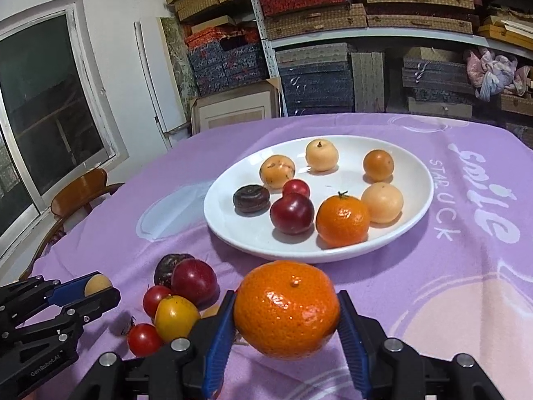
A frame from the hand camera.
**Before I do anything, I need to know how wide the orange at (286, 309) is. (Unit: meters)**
About 0.046 meters.

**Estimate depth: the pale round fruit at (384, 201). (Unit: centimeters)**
About 21.7 centimeters.

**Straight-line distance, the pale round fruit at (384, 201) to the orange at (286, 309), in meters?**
About 0.161 meters.

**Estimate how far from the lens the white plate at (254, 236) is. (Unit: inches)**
About 10.0 inches.

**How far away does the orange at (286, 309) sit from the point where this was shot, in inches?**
About 3.9 inches.

